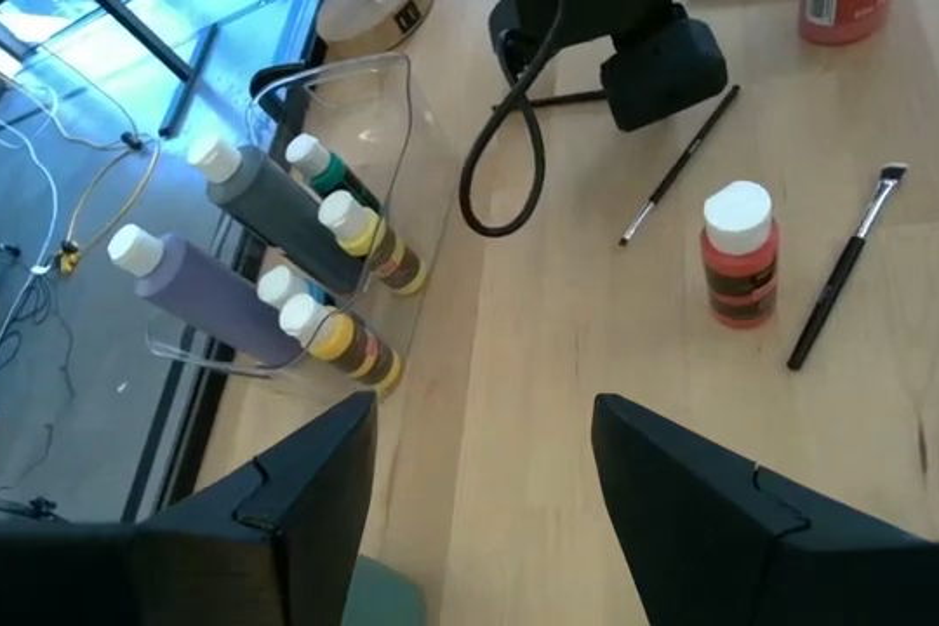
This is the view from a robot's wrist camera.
The soft-tipped brush seen at (896, 171) lies at roughly 314 millimeters from the camera.
In the end effector's own frame, reaching the white cap seen at (736, 209) takes a move of 124 millimeters right, 16 millimeters up and 152 millimeters forward.
Projected onto the approach axis, the distance from the fingertips to the lilac bottle comes to 262 millimeters.
In the gripper's own frame, the soft-tipped brush seen at (896, 171)'s up/down displacement from the approach line is 26 millimeters up.
The TCP must translate sideways to align with the soft-tipped brush seen at (896, 171), by 251 millimeters right.
Measured against the claw, the lilac bottle lies left.
